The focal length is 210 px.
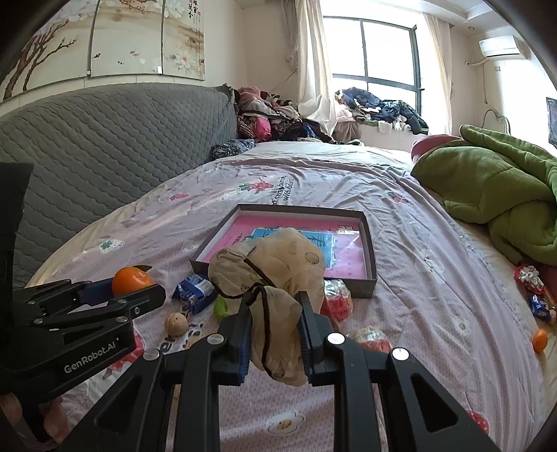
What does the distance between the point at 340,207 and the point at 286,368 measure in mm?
502

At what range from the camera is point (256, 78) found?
2170 mm

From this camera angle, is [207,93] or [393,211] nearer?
[393,211]

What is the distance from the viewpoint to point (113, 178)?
0.64 m

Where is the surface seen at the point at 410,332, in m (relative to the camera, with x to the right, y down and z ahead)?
(0.173, 0.115, 0.220)

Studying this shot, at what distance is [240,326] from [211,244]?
0.34 meters

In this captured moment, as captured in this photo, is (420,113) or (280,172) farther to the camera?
(420,113)

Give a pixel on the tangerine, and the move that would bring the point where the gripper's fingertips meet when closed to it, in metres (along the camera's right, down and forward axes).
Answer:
(131, 281), offset (-0.115, -0.007, 0.009)

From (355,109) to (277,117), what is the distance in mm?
1266

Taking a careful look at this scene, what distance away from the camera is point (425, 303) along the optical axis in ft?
0.82

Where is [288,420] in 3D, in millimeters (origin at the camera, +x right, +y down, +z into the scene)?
(11, 158, 142)

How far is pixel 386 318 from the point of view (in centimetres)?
24.8

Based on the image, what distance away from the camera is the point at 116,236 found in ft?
1.51

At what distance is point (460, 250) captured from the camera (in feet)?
1.10

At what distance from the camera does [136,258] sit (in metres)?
0.39

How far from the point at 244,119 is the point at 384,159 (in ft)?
4.31

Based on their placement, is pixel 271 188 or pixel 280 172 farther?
pixel 280 172

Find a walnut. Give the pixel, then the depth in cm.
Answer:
[177, 324], 24.1 cm

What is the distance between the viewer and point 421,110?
2.30m

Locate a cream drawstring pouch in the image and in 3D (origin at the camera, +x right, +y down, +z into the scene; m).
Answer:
[275,275], at (-0.001, 0.018, 0.121)
